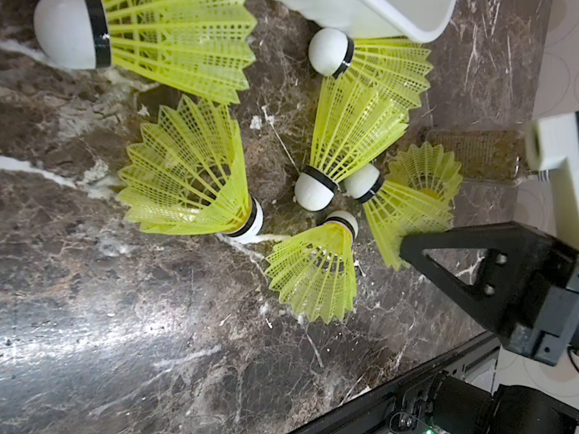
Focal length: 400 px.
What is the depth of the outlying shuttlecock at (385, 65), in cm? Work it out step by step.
True size ≈ 8.2 cm
Endpoints: (313, 36), (428, 82)
Size in the image = √((428 − 313)² + (82 − 36)²) = 124 px
Depth = focal length × true size ÷ size in the image = 400 × 8.2 ÷ 124 = 26.5 cm
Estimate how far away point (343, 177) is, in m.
0.27
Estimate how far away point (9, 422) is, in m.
0.17
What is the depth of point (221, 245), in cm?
24.2
